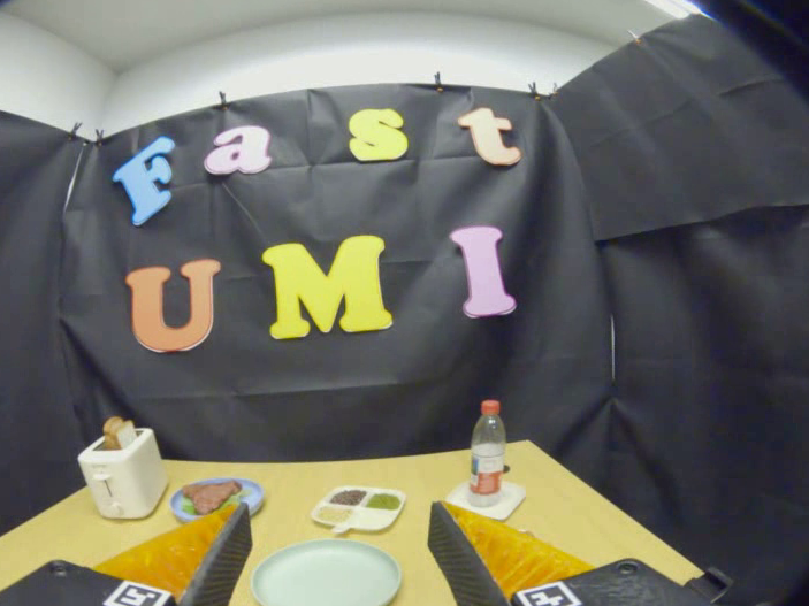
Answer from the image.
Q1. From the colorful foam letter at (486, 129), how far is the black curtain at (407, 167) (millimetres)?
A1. Approximately 369 millimetres.

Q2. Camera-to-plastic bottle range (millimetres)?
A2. Approximately 580 millimetres.

